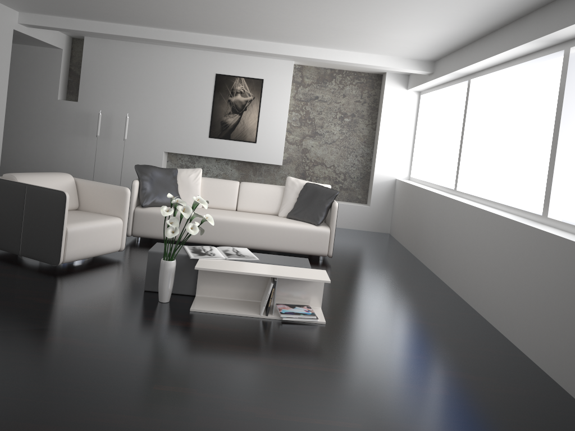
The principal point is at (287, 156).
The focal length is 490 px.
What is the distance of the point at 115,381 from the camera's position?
2.43 metres

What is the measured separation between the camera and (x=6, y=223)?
166 inches

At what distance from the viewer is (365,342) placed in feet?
10.8

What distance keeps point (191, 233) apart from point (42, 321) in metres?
1.03

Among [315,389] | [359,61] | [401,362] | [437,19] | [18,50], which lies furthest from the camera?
[18,50]

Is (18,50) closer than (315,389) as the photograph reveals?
No

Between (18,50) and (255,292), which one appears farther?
(18,50)

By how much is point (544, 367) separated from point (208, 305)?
228 centimetres

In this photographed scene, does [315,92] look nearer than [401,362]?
No

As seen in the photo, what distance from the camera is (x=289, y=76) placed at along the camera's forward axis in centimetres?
768

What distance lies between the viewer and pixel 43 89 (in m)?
7.65

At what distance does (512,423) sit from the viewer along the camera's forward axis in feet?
8.13

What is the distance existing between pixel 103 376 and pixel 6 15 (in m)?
5.20

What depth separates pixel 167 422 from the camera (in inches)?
84.7

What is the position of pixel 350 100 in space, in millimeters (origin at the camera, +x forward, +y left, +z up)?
(7981, -1011, 896)

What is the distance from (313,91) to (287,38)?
6.73 ft

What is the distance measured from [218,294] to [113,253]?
1.52m

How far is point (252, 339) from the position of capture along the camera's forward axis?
3.12 meters

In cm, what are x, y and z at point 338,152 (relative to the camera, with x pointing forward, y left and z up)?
(800, -83, 5)

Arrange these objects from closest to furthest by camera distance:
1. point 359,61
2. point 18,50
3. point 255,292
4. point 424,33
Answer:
point 255,292 < point 424,33 < point 359,61 < point 18,50

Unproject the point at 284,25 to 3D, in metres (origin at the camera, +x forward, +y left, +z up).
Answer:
(5.33, 0.03, 1.41)

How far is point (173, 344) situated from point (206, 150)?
496cm

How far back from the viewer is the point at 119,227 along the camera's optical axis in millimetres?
4563
